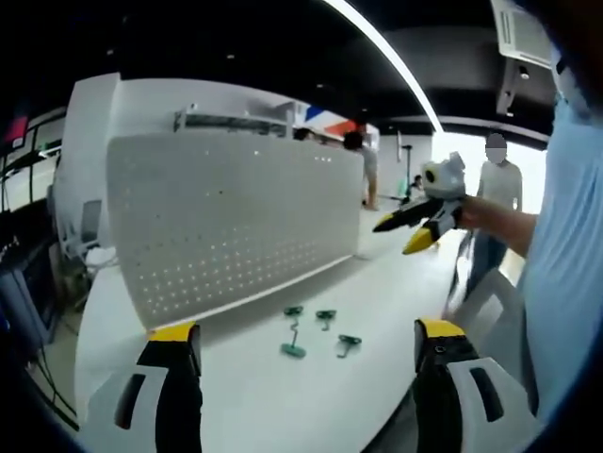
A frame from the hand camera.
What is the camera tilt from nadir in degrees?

75°.

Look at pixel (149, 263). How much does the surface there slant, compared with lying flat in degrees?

90°.

